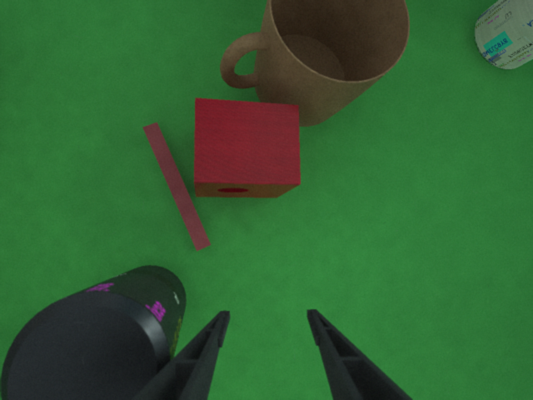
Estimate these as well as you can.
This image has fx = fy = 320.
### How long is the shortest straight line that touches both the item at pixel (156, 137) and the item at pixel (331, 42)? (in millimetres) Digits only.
61

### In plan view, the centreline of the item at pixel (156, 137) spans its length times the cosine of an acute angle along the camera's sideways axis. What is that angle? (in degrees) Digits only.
65

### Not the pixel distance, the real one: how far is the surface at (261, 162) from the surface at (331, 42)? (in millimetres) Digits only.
151

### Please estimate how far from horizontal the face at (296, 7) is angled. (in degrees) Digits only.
86

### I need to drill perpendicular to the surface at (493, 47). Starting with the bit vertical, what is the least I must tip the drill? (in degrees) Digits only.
90

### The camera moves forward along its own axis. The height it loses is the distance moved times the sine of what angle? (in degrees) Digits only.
77

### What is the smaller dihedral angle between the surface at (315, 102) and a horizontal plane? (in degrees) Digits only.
87

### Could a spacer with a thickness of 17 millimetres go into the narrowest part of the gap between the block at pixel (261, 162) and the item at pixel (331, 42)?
no

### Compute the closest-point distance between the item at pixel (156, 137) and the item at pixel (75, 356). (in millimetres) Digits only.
23

